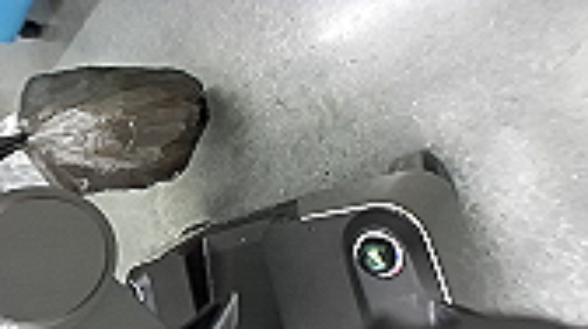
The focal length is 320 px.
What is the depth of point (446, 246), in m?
0.34
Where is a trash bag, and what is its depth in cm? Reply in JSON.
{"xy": [113, 120], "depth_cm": 58.3}
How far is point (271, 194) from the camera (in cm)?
76.9
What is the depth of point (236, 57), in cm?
76.1
